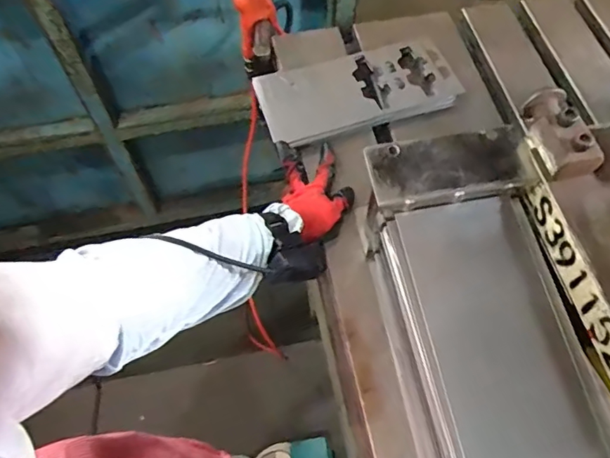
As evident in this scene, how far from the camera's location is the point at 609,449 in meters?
0.425

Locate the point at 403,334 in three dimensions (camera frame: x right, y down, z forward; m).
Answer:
(0.104, 0.112, 0.542)

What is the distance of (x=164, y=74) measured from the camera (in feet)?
3.872

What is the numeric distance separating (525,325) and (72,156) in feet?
3.942

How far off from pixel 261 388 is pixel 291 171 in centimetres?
91.9

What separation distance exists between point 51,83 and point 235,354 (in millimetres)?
827

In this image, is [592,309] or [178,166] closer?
[592,309]

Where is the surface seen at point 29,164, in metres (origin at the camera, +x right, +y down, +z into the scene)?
(-0.715, -0.169, 1.325)

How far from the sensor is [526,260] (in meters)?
0.485

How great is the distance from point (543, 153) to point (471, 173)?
0.240 ft

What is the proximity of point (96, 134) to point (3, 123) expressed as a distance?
0.668 feet

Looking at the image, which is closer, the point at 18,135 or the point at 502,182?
the point at 502,182

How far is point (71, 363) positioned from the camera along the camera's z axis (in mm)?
326

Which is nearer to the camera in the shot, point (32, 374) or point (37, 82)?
point (32, 374)

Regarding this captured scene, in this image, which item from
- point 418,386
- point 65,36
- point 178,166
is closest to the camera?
point 418,386

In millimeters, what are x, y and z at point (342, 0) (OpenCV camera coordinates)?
(77, -468, 1044)

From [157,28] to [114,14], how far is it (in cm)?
8.8

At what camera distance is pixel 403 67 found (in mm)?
740

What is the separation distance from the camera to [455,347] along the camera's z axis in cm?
50.0

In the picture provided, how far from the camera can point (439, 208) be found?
1.690 feet

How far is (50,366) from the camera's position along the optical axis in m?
0.303

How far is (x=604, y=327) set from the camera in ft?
1.491

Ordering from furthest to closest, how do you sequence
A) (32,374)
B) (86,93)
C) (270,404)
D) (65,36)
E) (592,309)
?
(270,404), (86,93), (65,36), (592,309), (32,374)
